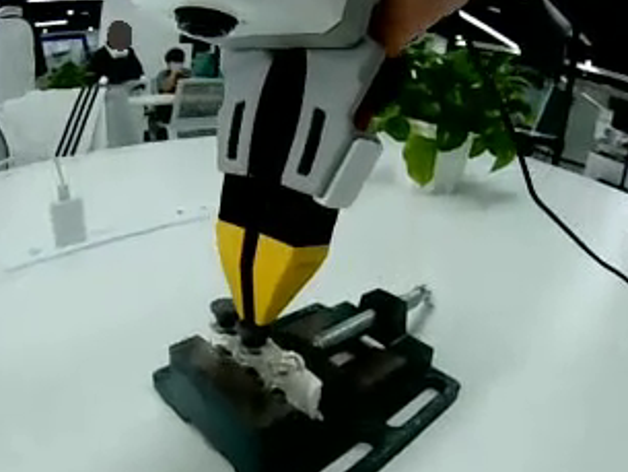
Is distance camera to the surface at (x=332, y=246) smaller than 400 mm?
Answer:
nope
camera to the surface at (x=112, y=227) longer than camera to the surface at (x=503, y=411)?
Answer:
yep
Compared to the surface at (x=79, y=275), how much farther from the lens is the surface at (x=202, y=91) (mm)? Leave out the unit.
Answer:
2695
Could you estimate how far the surface at (x=365, y=215) is from the camera (mm)? Leave out the unit.
Answer:
608
Is the gap between the camera and the surface at (x=231, y=99) smaller than 80 mm?
Answer:
nope
